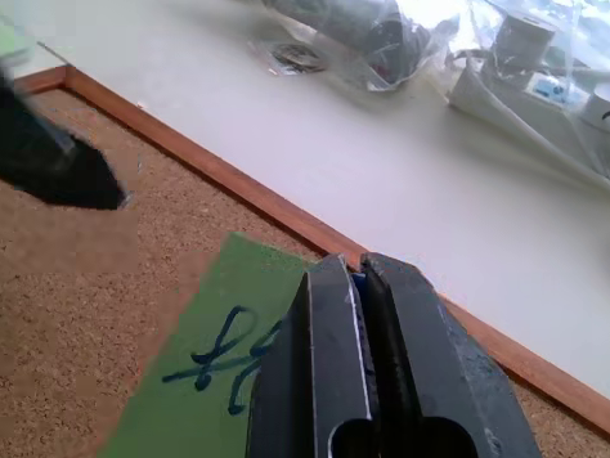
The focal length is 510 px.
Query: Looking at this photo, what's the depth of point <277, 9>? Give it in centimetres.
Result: Approximately 39.3 centimetres
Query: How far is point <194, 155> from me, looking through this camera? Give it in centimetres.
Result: Approximately 28.8 centimetres
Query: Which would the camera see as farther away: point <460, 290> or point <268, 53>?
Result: Point <268, 53>
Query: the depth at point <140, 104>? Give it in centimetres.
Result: Approximately 30.0 centimetres
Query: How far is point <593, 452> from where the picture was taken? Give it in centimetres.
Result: Approximately 19.6 centimetres
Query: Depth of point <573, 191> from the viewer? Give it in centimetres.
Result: Approximately 33.9 centimetres
